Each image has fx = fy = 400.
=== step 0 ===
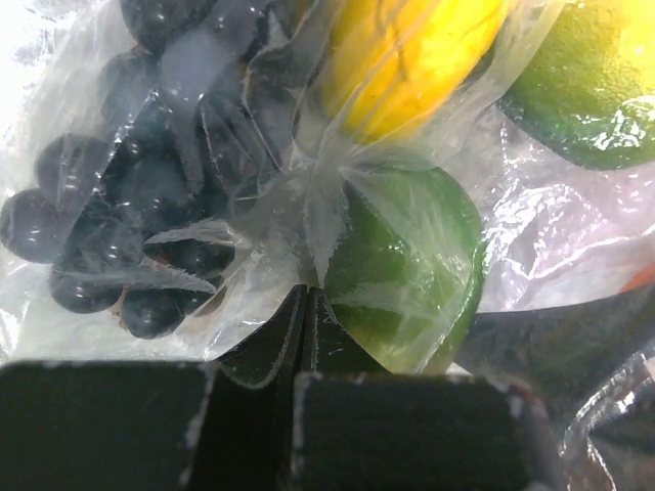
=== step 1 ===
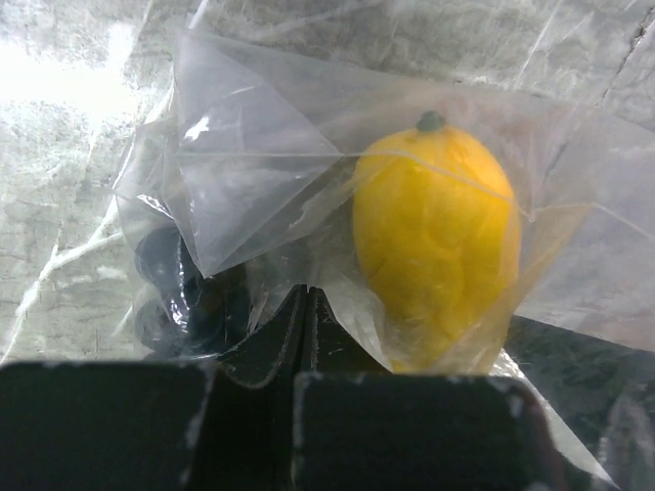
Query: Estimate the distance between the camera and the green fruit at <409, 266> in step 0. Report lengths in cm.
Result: 14
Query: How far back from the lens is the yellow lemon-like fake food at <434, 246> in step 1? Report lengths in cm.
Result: 11
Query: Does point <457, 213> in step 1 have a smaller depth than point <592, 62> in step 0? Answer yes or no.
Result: yes
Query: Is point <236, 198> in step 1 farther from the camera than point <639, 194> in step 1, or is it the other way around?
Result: point <639, 194> in step 1
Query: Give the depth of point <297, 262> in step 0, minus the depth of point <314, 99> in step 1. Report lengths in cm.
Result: 4
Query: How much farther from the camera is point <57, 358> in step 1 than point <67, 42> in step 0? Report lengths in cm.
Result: 5
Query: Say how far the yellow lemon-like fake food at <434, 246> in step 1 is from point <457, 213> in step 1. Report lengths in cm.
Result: 1
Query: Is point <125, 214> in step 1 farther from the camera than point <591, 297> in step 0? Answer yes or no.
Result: no
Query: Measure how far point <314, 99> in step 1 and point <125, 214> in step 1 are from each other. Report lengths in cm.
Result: 7
